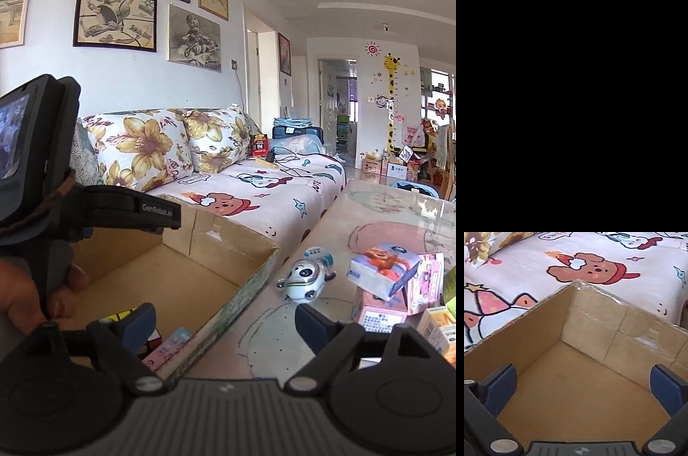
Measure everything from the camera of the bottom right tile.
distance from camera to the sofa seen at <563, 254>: 81.9 cm
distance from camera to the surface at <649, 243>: 101.7 cm
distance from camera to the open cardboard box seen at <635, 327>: 27.3 cm
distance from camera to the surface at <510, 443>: 6.6 cm
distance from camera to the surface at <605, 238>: 99.0 cm
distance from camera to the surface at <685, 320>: 87.2 cm
